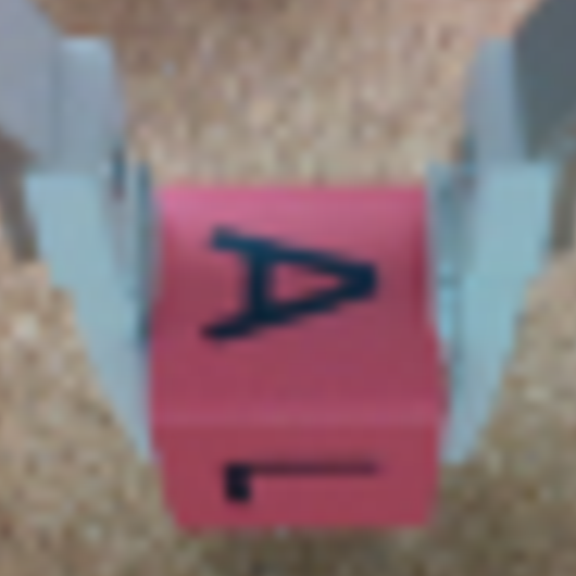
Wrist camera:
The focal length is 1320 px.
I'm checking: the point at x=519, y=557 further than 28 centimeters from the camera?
no

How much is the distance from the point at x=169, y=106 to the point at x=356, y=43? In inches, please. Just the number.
1.5

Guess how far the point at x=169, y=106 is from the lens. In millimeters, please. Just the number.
250

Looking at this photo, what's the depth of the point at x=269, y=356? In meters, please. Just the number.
0.172

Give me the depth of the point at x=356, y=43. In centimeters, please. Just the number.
25.4

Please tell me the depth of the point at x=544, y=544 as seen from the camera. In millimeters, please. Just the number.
197

